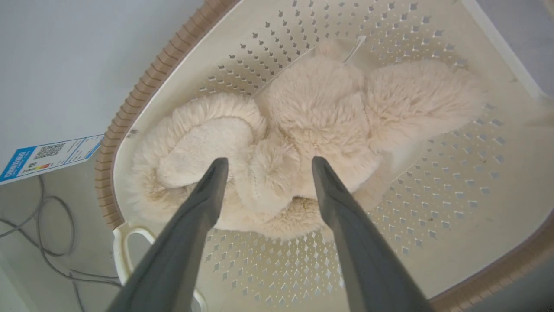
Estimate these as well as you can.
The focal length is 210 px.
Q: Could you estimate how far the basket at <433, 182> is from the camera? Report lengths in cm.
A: About 20 cm
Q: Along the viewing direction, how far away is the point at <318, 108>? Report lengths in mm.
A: About 152 mm
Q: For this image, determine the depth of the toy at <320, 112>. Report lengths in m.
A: About 0.15 m
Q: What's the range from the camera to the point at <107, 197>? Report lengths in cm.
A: About 17 cm
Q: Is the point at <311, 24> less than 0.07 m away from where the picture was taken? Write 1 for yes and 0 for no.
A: 0
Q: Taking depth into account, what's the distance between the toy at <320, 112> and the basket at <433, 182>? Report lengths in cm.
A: About 14 cm
